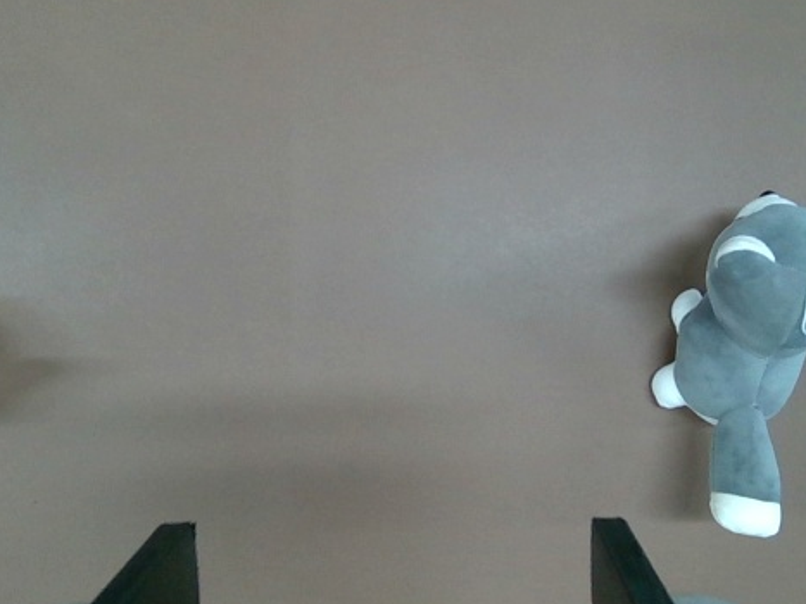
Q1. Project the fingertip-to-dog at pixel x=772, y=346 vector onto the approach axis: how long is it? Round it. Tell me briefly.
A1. 34cm.

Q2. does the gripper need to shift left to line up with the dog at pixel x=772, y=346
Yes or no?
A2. No.

